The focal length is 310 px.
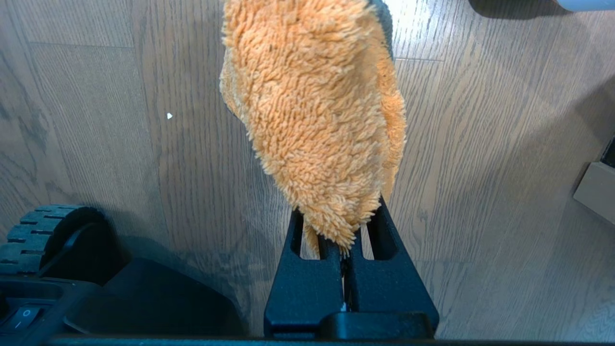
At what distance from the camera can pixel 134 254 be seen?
0.50 m

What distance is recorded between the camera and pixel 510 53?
0.36m

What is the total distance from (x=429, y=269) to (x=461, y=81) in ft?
0.97

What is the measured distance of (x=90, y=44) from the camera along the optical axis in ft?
1.20

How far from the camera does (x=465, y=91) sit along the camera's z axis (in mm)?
381

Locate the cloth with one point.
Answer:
(316, 120)

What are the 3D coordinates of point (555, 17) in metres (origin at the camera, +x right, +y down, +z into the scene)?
(0.280, -0.178, 0.345)

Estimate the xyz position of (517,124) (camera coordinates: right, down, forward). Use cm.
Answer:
(27.4, -6.5, 39.8)

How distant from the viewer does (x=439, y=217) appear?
0.46 metres

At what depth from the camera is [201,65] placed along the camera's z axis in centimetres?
37.3

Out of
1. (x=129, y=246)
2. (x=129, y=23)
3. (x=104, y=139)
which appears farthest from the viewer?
(x=129, y=246)

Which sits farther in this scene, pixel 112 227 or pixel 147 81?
pixel 112 227

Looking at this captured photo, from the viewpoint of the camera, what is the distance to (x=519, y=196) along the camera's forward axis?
0.44 meters

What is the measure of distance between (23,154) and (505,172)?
2.208 feet

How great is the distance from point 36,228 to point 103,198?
9.3 cm

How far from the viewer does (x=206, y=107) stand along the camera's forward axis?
395 millimetres

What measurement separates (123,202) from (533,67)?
0.58 metres

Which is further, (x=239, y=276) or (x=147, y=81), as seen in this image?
(x=239, y=276)
